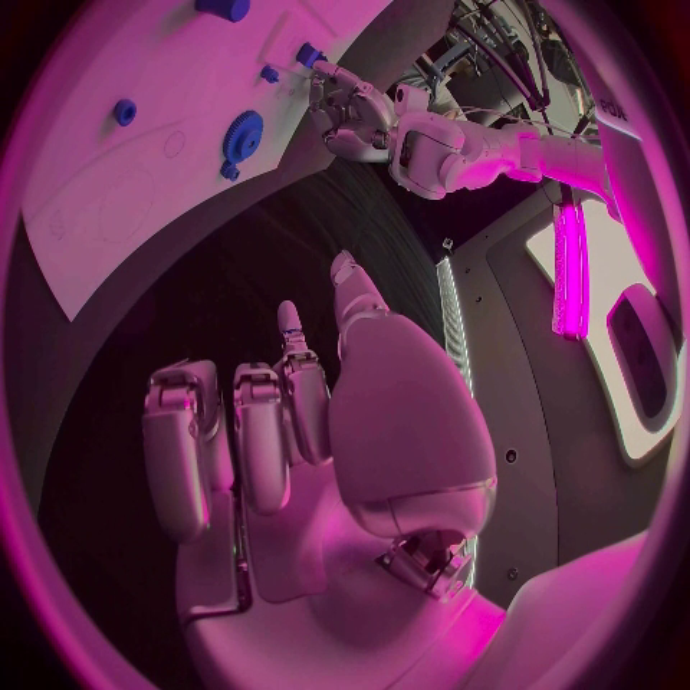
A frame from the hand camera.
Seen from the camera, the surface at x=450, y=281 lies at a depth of 2.6 metres.
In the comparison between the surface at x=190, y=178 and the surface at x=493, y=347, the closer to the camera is the surface at x=190, y=178.
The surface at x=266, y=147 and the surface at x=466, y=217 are 3.1 metres apart.
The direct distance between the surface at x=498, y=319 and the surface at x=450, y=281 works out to 1.0 metres.
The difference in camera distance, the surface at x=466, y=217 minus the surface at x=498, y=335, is 0.7 metres.
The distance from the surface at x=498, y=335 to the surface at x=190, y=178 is 2.3 metres.
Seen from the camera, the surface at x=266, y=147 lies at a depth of 0.2 metres.
